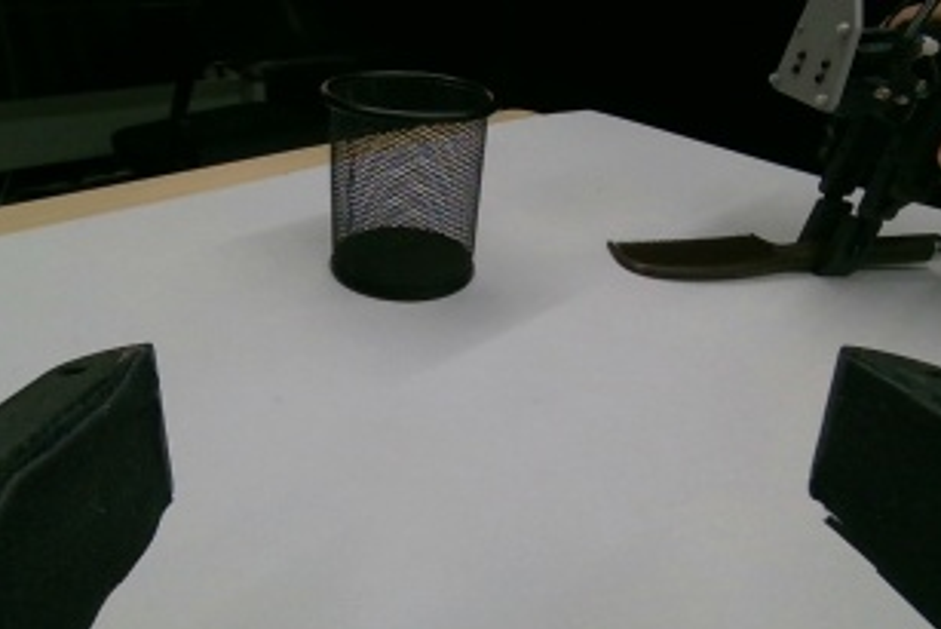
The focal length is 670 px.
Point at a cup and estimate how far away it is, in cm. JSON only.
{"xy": [409, 115], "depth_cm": 29.8}
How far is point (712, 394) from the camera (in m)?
0.312
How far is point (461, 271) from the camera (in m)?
0.367
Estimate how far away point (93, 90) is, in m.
1.652
